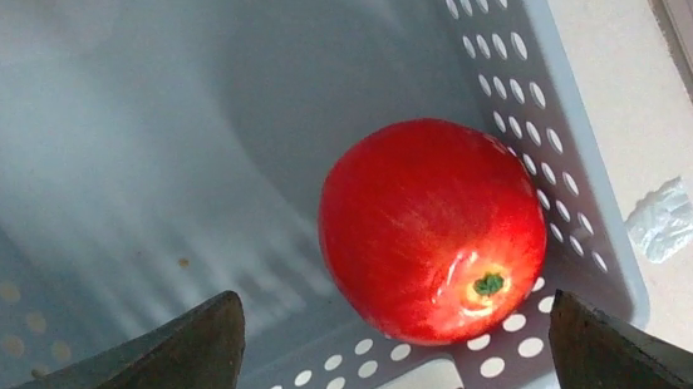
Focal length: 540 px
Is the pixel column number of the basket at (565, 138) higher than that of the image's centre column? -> yes
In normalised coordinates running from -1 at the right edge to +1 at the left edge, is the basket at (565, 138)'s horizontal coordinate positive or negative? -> negative
